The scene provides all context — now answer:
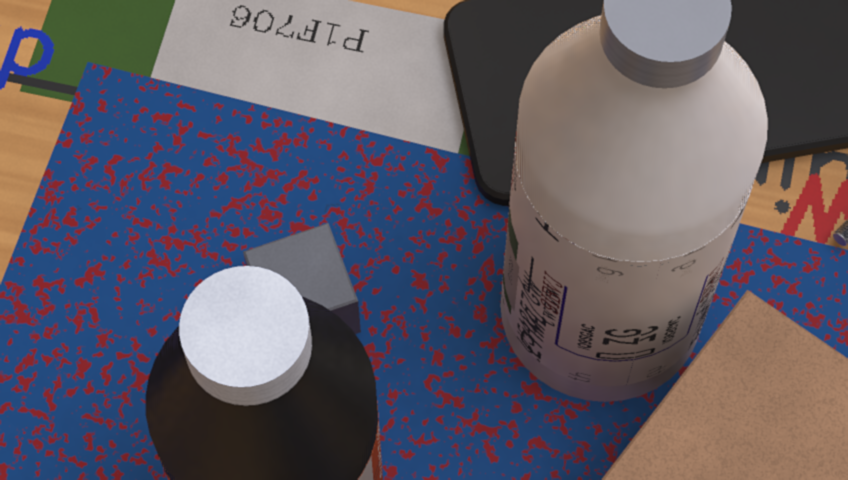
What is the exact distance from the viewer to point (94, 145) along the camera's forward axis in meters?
0.659

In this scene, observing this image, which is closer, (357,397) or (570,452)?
(357,397)

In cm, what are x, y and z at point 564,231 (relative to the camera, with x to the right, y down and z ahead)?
(3.7, -0.2, 51.8)

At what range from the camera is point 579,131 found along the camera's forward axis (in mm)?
491

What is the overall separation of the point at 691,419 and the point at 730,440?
0.012m

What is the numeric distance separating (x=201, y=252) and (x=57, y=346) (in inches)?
2.19

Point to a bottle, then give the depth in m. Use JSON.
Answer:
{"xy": [627, 194], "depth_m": 0.494}

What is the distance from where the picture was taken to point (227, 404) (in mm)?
466

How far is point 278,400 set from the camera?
466 millimetres

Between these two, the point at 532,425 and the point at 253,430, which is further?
the point at 532,425

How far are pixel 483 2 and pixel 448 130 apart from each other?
0.047 meters

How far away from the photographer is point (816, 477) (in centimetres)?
54.4

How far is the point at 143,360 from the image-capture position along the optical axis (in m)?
0.628

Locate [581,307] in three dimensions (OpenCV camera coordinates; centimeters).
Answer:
(4.5, 1.9, 55.5)

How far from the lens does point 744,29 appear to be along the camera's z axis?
667 millimetres

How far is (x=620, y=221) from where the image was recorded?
0.499 m

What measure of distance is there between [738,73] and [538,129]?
0.053 metres

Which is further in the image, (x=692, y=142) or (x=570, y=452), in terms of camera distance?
(x=570, y=452)
